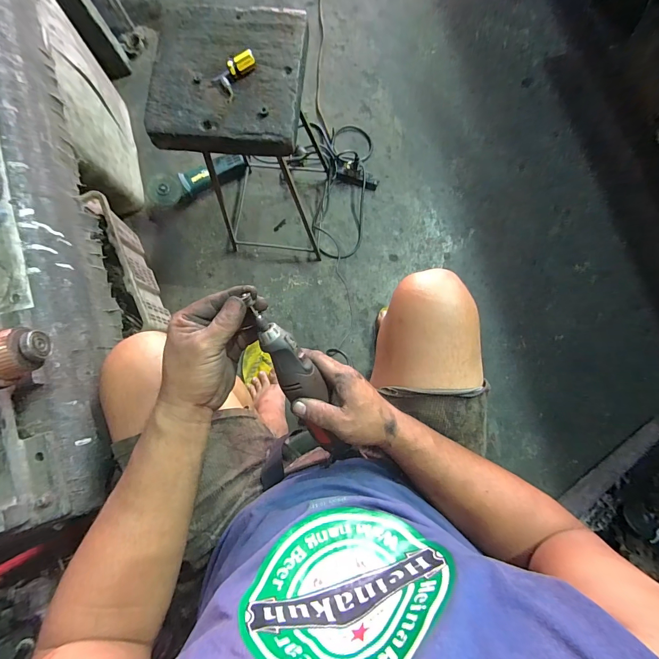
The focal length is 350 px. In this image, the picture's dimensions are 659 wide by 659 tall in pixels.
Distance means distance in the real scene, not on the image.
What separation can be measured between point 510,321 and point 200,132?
90.7 cm

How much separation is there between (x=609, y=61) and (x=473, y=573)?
1.40 m

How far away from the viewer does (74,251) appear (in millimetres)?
532

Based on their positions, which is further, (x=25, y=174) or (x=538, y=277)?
(x=538, y=277)

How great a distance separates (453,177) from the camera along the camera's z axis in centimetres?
106.7

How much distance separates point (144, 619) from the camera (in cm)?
32.4

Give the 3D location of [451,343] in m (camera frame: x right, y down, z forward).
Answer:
(0.156, 0.018, 0.447)

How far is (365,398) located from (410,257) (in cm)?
71.6

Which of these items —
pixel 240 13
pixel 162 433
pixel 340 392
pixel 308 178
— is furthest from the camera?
pixel 308 178

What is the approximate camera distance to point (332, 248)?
1032 mm

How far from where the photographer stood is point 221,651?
0.780ft

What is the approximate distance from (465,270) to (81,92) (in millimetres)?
1072

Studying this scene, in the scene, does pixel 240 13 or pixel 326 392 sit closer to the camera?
pixel 326 392

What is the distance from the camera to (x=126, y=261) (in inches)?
30.11

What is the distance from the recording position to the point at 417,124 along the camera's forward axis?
3.575 ft

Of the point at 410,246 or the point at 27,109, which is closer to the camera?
the point at 27,109

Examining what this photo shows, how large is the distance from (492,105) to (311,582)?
128.2cm

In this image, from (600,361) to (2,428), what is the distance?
1.32 meters

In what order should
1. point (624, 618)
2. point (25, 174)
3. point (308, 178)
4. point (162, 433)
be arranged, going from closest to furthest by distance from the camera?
point (624, 618) < point (162, 433) < point (25, 174) < point (308, 178)

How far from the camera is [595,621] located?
20.9 centimetres

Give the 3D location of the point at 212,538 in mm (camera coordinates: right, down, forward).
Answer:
(-145, 259, 432)

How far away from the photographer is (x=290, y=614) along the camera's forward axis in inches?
10.58

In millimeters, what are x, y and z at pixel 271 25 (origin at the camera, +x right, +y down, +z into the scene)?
(-95, -502, 574)
